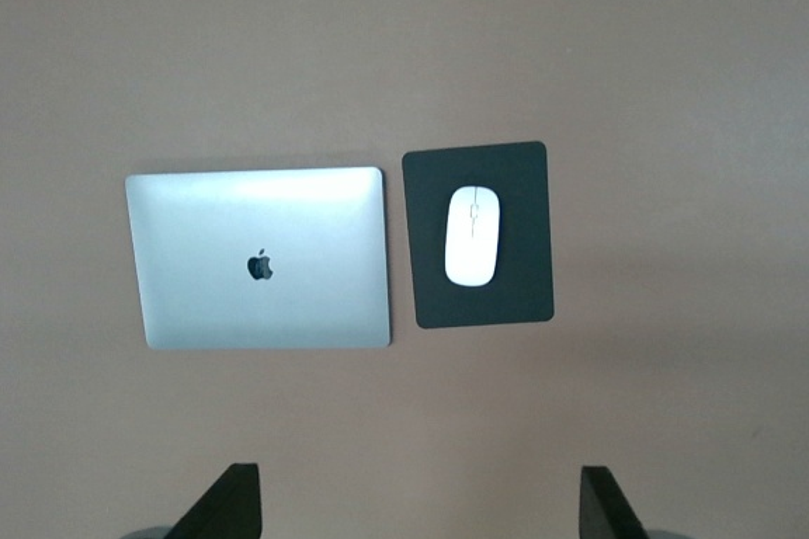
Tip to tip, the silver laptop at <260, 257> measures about 11.9 inches.
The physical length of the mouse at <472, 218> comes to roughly 4.5 inches.
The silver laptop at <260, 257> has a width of 8.2 inches.
